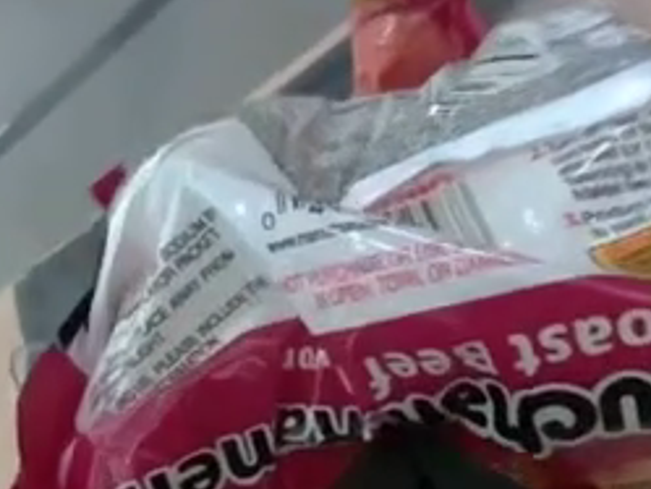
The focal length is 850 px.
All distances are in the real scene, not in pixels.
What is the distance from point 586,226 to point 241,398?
0.052m

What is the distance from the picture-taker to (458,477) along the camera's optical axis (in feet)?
0.289

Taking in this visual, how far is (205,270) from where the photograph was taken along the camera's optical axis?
0.124 metres

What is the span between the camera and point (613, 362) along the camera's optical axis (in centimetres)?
10.1

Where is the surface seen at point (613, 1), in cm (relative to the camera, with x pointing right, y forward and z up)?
(10.4, 31.3, 8.7)

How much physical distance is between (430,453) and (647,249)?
0.132 feet

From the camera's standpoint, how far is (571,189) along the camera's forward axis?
12.0 centimetres

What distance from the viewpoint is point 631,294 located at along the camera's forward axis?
0.102m

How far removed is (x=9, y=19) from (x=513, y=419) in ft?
0.687

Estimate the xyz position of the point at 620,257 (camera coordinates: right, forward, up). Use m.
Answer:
(0.038, 0.109, -0.002)

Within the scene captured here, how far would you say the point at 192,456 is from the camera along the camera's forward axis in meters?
0.114

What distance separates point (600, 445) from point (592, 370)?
1.1cm

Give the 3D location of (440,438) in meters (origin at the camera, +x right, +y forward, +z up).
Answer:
(0.014, 0.104, -0.024)

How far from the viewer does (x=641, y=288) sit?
0.337ft

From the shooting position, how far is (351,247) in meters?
0.117

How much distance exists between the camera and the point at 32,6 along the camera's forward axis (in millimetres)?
259
